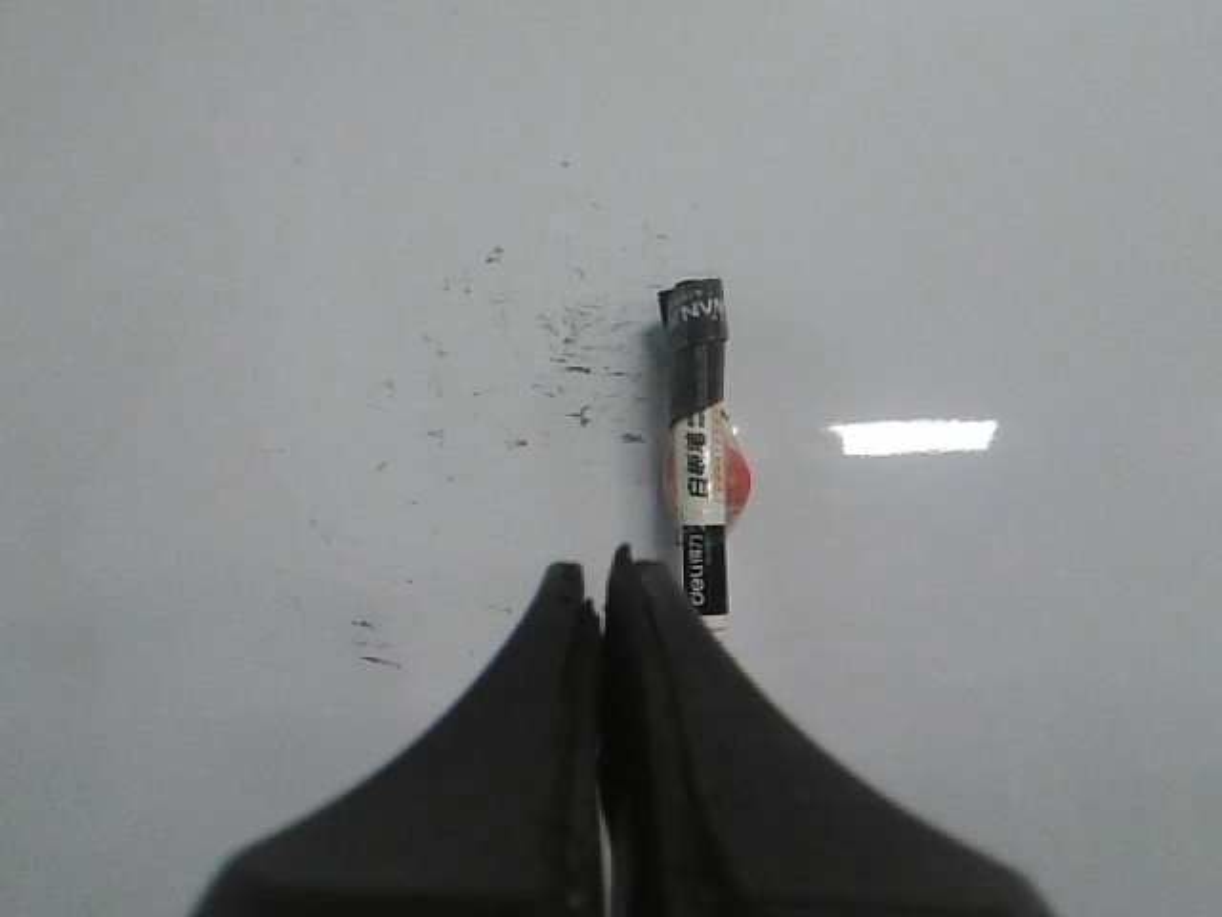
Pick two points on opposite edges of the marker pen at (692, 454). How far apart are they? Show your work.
True size ≈ 1.8 cm
Opposite edges: (672, 456), (727, 453)
Apparent size = √((727 − 672)² + (456 − 453)²) = 55 px
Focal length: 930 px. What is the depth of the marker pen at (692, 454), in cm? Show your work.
Distance = focal length × true size / apparent size = 930 × 1.8 / 55 = 30.4 cm
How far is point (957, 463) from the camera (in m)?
0.327
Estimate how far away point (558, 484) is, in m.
0.327
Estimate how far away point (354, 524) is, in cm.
32.7
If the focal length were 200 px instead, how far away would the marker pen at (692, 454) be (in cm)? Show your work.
Distance = focal length × true size / apparent size = 200 × 1.8 / 55 = 6.5 cm
